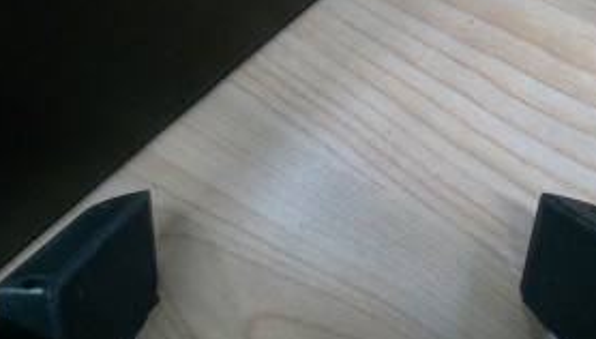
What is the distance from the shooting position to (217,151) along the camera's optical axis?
4.65 inches

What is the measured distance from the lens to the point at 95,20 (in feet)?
0.280

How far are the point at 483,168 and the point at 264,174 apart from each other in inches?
2.12

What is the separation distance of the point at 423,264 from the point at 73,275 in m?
0.072

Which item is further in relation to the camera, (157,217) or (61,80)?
(157,217)

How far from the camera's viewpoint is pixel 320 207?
0.110 m

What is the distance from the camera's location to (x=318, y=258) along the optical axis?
0.103m

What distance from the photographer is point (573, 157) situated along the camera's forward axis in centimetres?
11.7

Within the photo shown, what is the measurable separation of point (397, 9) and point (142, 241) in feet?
0.344

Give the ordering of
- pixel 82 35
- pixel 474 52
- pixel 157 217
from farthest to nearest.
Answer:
pixel 474 52
pixel 157 217
pixel 82 35

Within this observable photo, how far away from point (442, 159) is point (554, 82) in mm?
42

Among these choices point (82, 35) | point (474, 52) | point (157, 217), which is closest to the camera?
point (82, 35)

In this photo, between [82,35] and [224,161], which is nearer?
[82,35]

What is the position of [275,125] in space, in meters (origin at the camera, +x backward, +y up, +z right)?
(-0.122, 0.011, -0.006)

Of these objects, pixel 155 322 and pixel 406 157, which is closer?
pixel 155 322

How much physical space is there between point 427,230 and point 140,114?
72mm

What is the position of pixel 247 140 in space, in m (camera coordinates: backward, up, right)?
(-0.120, 0.007, -0.013)

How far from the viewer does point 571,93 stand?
0.128m

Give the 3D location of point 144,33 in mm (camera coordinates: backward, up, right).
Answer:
(-96, 28, -31)

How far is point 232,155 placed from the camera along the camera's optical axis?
0.385 feet

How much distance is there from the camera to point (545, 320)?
88 millimetres

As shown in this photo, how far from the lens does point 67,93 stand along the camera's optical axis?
8.9 cm

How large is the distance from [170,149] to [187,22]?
0.031 m
